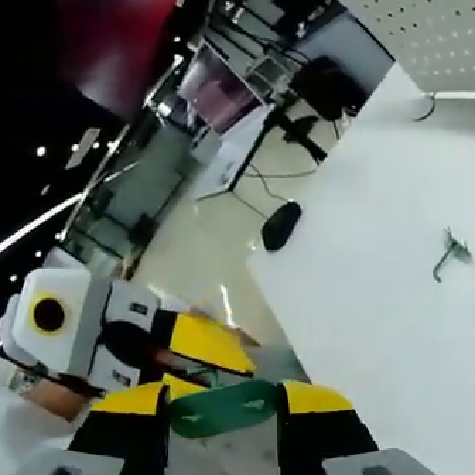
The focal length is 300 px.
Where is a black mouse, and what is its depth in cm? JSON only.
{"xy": [279, 226], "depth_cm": 51.3}
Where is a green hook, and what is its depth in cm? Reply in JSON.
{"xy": [458, 249], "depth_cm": 21.7}
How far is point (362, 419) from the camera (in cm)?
21.1
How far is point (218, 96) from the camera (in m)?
0.785
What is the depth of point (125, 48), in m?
0.605
